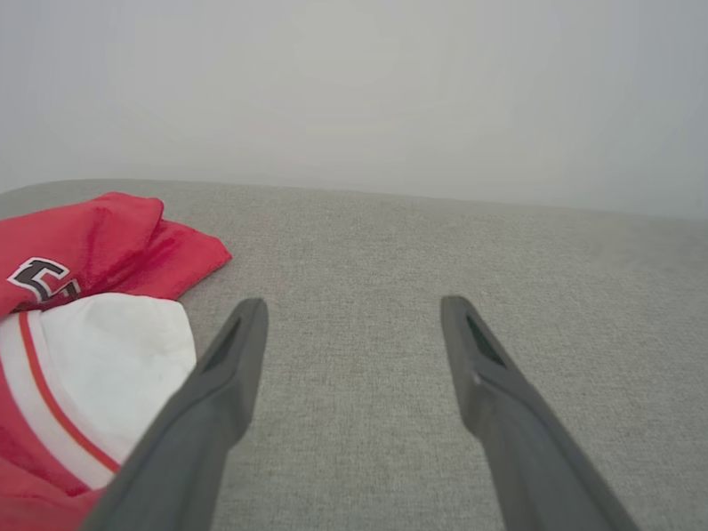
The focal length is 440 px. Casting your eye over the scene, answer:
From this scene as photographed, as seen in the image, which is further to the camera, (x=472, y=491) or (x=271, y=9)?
(x=271, y=9)

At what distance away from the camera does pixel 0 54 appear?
478mm

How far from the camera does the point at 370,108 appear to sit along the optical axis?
1.732 feet

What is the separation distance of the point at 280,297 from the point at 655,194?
1.969 feet

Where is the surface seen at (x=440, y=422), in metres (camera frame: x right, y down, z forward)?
(0.043, 0.079, 0.224)

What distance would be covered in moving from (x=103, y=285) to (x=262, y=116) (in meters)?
0.335

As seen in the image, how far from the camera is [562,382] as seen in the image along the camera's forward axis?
0.807 ft

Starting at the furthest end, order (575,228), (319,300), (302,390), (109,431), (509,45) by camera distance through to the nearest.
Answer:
(509,45) → (575,228) → (319,300) → (302,390) → (109,431)

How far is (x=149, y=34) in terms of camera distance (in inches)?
18.52

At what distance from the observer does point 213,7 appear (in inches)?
17.95

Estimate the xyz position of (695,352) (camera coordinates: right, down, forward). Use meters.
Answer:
(0.211, 0.054, 0.266)

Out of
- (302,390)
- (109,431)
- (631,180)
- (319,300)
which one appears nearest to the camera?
(109,431)

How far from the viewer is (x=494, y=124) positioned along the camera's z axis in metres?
0.546

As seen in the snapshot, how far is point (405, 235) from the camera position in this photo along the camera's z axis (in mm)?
361

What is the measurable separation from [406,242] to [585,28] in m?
0.371

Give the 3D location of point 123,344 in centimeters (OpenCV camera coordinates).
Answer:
(-11.0, 3.8, 21.2)

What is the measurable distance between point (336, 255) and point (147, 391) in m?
0.166

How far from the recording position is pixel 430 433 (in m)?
0.220

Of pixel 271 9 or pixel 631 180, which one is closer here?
pixel 271 9

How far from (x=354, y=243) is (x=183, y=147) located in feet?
1.057

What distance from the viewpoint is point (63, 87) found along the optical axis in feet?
1.646

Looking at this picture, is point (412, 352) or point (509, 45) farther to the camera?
point (509, 45)

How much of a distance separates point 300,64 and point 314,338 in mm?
361
